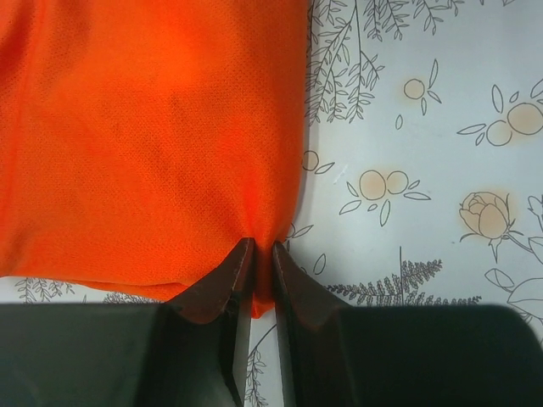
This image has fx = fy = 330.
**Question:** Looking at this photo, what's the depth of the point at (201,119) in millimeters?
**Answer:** 146

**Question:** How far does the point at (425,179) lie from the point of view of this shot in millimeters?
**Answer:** 135

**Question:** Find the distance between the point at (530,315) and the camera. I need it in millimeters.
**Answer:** 123

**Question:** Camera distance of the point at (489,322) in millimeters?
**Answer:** 32

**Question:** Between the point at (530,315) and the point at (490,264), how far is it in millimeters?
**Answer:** 23

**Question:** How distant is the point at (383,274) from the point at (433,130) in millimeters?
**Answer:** 62

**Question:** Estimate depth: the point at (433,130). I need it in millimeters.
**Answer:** 134

